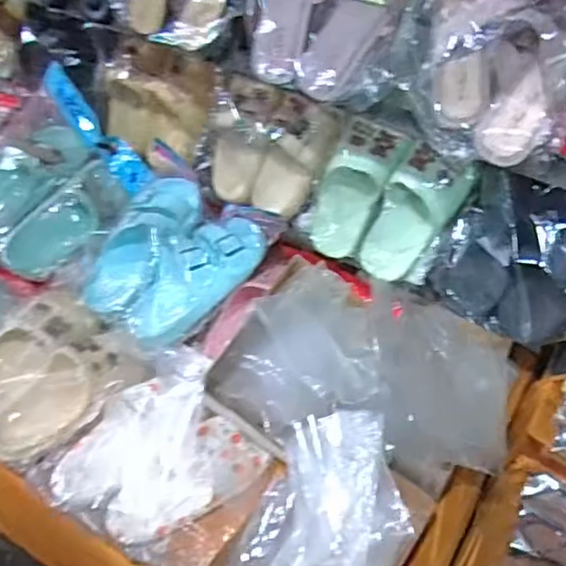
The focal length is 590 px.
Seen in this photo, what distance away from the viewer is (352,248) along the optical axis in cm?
84.0

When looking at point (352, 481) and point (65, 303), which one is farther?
point (65, 303)

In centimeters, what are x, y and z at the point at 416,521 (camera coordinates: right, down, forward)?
(15.8, 28.2, 69.5)

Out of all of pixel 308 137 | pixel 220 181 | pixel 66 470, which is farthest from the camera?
pixel 220 181

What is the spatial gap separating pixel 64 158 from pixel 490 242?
68.9 cm

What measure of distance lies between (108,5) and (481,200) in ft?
1.85

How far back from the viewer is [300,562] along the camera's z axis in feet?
2.06

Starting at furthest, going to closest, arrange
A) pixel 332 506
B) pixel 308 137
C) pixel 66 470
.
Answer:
pixel 308 137 → pixel 66 470 → pixel 332 506

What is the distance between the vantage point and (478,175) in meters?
0.76

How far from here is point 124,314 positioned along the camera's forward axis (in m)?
0.84

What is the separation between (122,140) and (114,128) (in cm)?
3.6

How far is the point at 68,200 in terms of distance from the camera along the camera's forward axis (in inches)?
34.99

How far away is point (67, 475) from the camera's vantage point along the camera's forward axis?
703mm

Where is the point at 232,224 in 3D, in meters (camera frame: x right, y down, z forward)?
(-0.080, -0.092, 0.922)

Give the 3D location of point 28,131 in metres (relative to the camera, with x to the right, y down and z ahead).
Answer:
(-0.430, -0.255, 0.990)

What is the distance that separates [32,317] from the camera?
836mm

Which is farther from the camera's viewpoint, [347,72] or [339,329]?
[339,329]

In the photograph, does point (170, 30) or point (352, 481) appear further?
point (170, 30)

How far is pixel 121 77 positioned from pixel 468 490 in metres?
0.78

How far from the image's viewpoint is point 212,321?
86.2cm

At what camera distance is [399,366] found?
0.74m

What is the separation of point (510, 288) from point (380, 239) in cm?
18.8

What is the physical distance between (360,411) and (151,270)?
1.230ft
